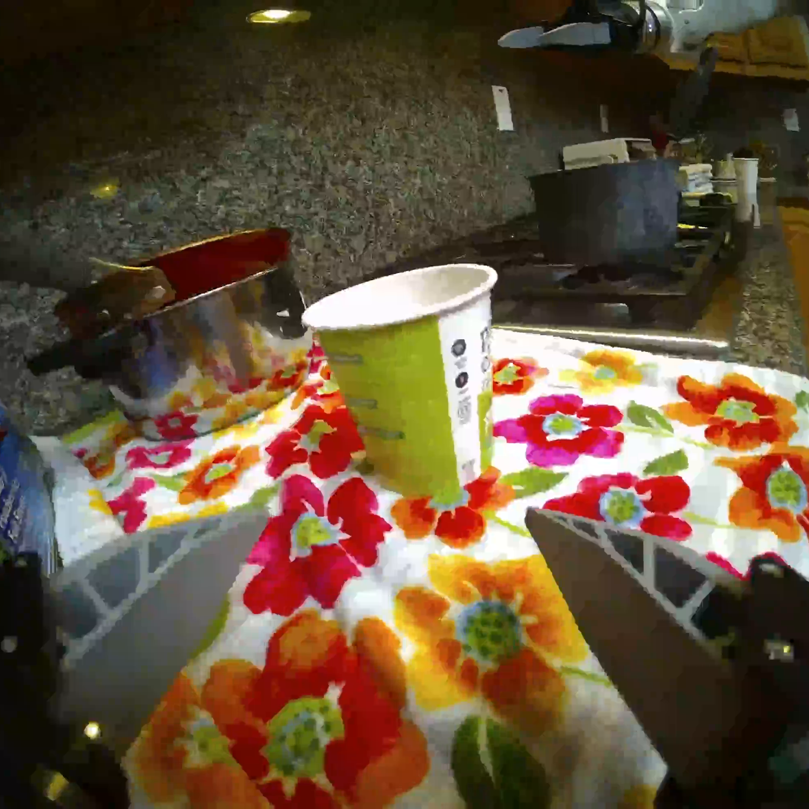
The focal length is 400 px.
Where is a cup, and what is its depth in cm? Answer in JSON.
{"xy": [404, 338], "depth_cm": 14.7}
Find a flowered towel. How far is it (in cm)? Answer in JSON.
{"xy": [397, 655], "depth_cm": 12.2}
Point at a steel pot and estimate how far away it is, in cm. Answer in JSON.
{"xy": [194, 366], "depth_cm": 27.6}
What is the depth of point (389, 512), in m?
0.184
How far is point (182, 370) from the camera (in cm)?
27.4
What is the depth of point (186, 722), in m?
0.113
